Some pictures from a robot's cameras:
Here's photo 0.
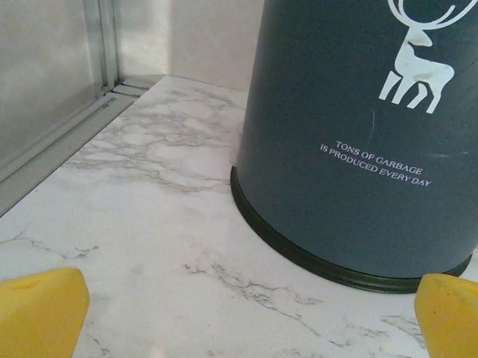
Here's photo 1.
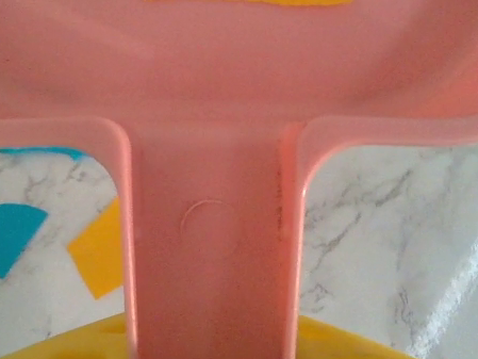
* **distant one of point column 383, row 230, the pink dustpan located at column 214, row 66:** point column 383, row 230
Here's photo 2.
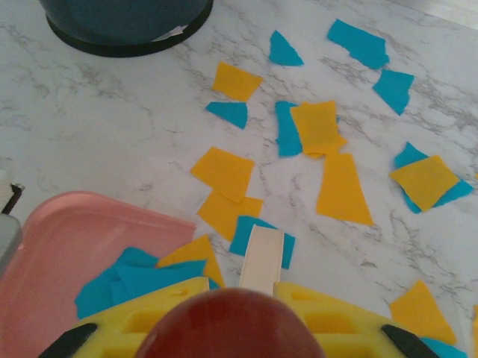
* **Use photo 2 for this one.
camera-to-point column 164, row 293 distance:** 8.0 cm
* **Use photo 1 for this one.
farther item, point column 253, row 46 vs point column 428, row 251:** point column 428, row 251
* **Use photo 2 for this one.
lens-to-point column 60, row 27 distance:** 36.3 cm
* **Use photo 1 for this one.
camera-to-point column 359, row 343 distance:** 8.1 cm
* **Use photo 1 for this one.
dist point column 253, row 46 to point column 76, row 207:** 20.5 cm
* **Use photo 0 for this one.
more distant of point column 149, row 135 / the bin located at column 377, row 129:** point column 149, row 135
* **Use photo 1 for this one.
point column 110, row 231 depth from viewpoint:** 25.7 cm
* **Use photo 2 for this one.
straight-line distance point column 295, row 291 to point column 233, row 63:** 34.5 cm
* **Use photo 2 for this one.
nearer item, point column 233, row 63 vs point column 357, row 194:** point column 357, row 194
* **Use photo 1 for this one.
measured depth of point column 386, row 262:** 25.5 cm
